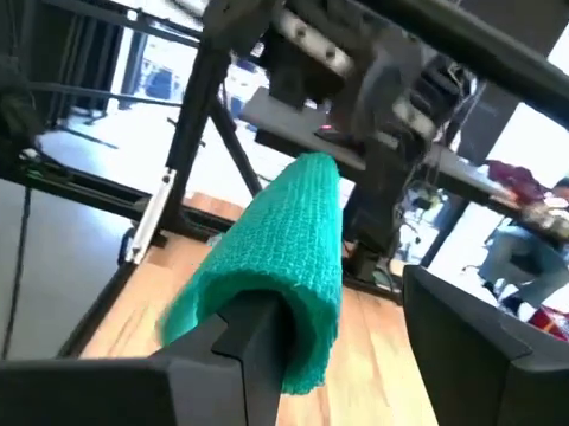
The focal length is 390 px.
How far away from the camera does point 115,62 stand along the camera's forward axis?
2700 millimetres

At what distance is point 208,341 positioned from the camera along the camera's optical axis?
65mm

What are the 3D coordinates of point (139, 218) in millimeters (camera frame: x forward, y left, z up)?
(633, 231, -9)

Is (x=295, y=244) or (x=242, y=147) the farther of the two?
(x=242, y=147)

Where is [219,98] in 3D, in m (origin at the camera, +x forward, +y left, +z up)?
(0.558, 0.092, 0.164)

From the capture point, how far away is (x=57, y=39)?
2.219m

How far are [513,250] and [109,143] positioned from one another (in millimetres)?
3028

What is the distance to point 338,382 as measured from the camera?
48.1 cm

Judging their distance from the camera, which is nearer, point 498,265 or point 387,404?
point 387,404

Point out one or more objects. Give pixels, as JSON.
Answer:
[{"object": "seated person", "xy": [532, 231]}]

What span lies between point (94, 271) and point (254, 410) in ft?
5.538

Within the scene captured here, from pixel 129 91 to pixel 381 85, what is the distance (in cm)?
312.6

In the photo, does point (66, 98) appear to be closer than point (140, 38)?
Yes

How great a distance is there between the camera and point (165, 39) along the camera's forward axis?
2.638 meters

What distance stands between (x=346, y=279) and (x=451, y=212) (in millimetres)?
2304

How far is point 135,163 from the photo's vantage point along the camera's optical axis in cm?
258.8

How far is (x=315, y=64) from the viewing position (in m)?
0.211

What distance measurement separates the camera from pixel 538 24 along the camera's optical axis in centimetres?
282.9
